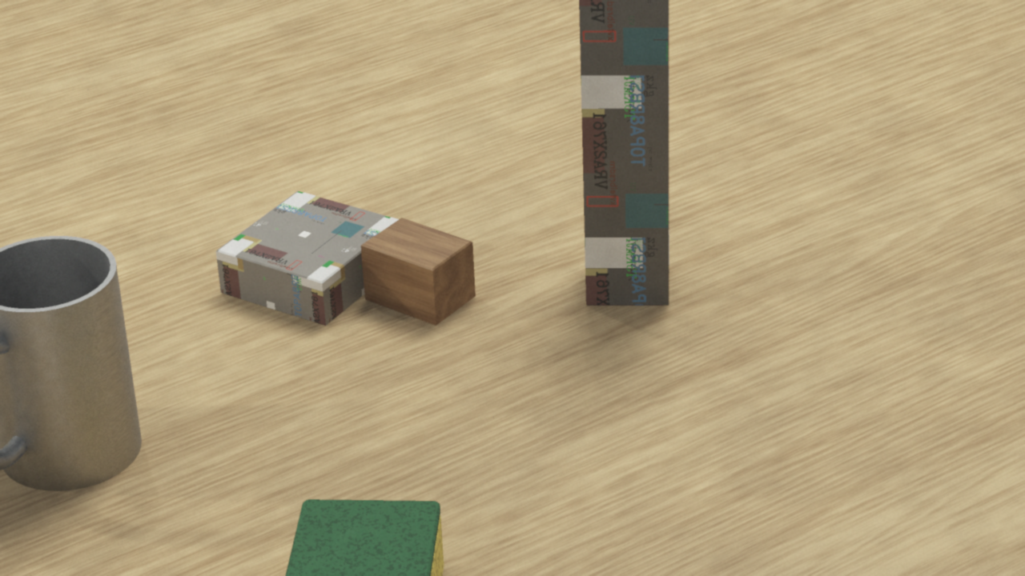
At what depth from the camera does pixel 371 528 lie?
1123mm

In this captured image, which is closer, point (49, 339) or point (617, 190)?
point (49, 339)

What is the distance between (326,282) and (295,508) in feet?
0.576

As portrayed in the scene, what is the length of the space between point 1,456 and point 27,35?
0.567 metres

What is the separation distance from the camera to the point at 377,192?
4.854 ft

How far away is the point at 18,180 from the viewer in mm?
1509

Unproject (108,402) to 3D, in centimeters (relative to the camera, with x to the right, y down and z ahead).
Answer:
(-20.5, 5.8, 121.1)

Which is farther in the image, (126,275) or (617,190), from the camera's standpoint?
(126,275)

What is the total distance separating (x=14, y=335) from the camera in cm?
117.6

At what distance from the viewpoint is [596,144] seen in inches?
51.26

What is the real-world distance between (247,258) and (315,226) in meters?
0.050

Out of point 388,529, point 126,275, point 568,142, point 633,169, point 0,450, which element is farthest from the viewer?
point 568,142

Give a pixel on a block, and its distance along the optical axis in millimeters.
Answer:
[418, 270], 1332 millimeters

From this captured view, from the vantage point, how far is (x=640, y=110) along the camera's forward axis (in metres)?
1.290

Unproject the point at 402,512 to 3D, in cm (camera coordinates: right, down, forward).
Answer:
(-5.2, 10.7, 113.3)

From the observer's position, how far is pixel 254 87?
160.9 centimetres

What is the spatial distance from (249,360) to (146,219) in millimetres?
179

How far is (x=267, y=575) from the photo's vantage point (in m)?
1.158
